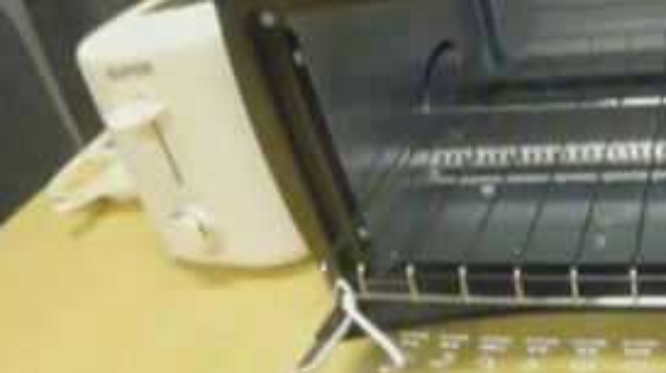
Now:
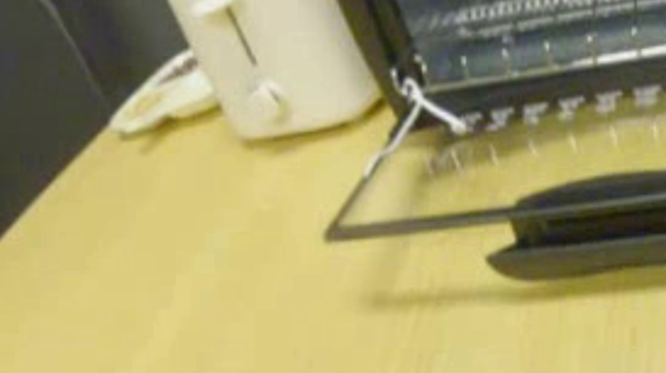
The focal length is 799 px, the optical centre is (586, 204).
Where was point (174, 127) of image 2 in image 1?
[110, 210]
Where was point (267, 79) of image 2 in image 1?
[194, 204]
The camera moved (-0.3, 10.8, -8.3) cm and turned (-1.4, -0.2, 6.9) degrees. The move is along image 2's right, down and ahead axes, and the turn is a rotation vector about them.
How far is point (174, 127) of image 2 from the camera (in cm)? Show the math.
Match in image 1: (110, 210)
Lens distortion: too large to triangulate
Depth by eye ≈ 61.2 cm
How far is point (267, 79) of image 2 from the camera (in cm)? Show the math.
Match in image 1: (194, 204)
Lens distortion: too large to triangulate
Depth by eye ≈ 47.4 cm
